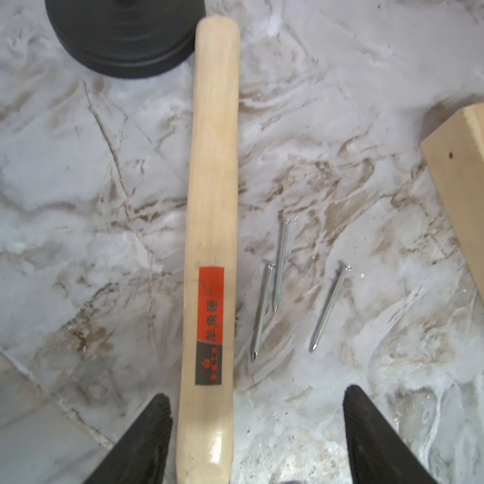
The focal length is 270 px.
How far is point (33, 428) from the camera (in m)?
0.152
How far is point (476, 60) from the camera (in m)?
0.233
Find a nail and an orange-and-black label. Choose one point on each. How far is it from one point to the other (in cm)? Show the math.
Nail: at (347, 268), depth ≈ 18.0 cm
Orange-and-black label: at (210, 274), depth ≈ 15.2 cm
Offset across the image ≈ 8.7 cm
Depth offset = 18.0 - 15.2 = 2.8 cm
Distance = √(offset across the image² + depth offset²) = √(8.7² + 2.8²) = 9.1 cm
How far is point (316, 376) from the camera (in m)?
0.171
